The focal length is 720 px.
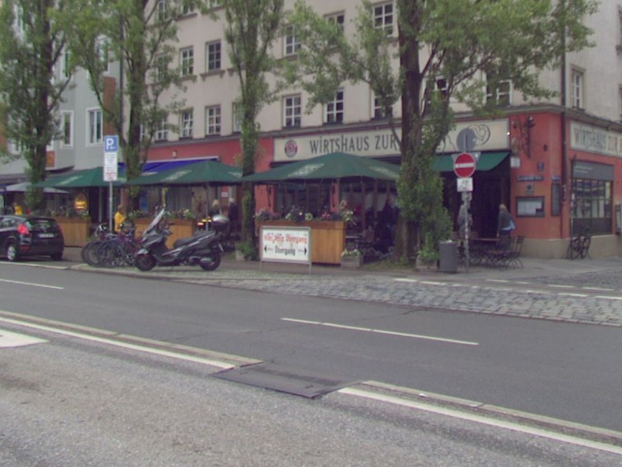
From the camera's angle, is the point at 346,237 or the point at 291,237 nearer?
the point at 291,237

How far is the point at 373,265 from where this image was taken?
66.5ft

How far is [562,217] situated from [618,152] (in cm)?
602

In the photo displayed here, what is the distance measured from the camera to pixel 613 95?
2666cm

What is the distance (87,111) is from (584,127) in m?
27.0

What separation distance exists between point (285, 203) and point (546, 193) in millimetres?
12574

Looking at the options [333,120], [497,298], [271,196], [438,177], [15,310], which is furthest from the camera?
[271,196]

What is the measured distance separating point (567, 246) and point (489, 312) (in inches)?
527

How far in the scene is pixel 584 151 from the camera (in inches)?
969

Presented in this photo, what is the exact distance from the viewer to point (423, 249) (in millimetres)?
18749

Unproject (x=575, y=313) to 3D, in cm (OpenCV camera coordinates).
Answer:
(396, 116, 1084)

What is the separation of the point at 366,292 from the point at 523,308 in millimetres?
3302

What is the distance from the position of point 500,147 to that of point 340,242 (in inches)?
296

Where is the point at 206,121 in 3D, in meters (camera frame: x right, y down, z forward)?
(-4.87, -5.10, 33.33)

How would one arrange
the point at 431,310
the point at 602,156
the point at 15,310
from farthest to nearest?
the point at 602,156 → the point at 431,310 → the point at 15,310

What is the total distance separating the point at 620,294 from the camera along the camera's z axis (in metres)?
13.2

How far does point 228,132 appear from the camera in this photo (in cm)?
3222

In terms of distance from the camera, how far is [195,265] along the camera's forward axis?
17.5m

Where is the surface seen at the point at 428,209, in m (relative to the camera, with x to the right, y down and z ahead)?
(3.06, -0.62, 18.74)

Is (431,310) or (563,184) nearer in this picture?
(431,310)

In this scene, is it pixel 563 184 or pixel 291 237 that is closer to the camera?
pixel 291 237

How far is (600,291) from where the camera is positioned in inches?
537

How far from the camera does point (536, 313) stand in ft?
35.9
